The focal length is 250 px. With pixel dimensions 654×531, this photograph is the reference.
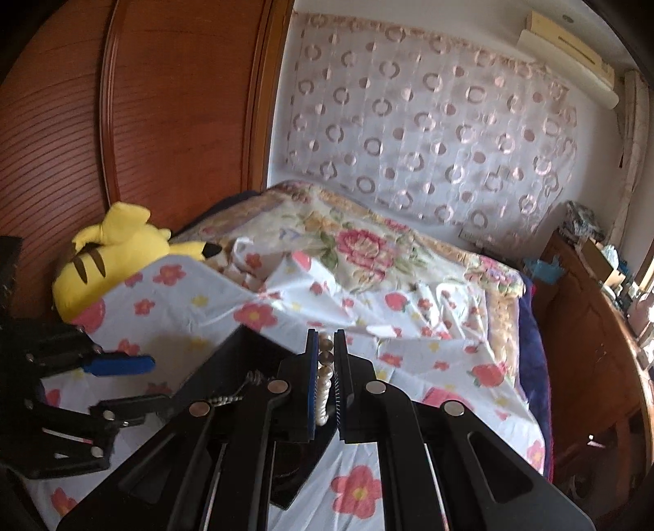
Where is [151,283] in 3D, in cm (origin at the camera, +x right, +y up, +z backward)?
(-27.2, -1.2, -32.5)

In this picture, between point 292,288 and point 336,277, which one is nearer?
point 292,288

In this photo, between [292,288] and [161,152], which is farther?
[161,152]

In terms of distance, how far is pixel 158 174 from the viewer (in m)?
0.70

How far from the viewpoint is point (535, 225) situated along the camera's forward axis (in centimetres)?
138.9

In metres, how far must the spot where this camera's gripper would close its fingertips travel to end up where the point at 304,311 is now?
0.44

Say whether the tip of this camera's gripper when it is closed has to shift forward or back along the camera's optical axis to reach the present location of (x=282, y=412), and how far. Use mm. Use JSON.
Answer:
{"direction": "back", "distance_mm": 58}

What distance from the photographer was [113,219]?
44.0 cm

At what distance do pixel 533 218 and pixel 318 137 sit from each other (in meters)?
1.82

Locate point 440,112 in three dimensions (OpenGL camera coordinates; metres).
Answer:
(0.801, 1.135, -1.351)

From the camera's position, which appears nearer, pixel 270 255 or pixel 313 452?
pixel 313 452

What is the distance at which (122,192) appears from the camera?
0.59 meters

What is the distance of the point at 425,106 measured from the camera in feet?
4.50

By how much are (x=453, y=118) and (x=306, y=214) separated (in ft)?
4.25

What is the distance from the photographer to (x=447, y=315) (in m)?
0.77

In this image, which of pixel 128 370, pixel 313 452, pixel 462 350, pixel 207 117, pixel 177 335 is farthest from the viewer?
pixel 207 117

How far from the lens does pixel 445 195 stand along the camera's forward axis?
1.67m

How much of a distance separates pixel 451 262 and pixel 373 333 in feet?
2.15

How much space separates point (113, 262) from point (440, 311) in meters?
0.98

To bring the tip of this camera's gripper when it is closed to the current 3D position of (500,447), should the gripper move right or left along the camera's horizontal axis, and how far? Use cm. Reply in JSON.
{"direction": "right", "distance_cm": 4.8}

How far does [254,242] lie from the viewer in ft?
2.79

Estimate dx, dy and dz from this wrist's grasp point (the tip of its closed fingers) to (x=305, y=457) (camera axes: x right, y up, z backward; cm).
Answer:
(-1.8, -11.7, -4.3)

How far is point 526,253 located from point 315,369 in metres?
2.15

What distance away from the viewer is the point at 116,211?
43.4cm

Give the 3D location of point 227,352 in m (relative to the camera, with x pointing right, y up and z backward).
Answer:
(-0.096, -0.075, -0.223)

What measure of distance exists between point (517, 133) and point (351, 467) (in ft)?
6.57

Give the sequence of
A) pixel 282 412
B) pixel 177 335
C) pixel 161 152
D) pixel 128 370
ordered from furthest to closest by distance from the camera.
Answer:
pixel 161 152
pixel 177 335
pixel 128 370
pixel 282 412
